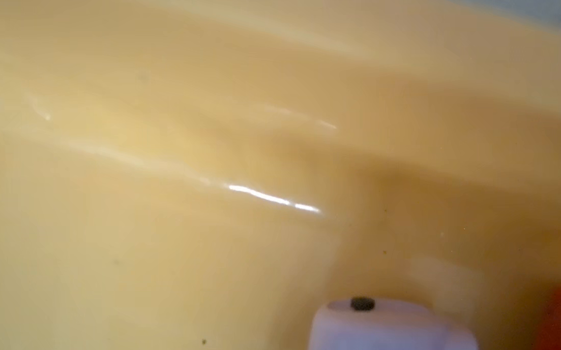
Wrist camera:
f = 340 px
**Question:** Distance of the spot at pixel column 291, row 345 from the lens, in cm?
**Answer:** ~10.4 centimetres

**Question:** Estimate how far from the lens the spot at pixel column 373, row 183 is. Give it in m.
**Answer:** ~0.100 metres

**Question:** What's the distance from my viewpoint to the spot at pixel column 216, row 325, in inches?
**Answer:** ~4.3 inches

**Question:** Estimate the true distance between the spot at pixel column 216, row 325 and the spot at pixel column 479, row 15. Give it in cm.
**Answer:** ~12.0 centimetres

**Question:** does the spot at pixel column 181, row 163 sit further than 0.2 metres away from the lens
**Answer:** no

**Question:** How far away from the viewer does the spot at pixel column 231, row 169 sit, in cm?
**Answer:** ~10.9 centimetres

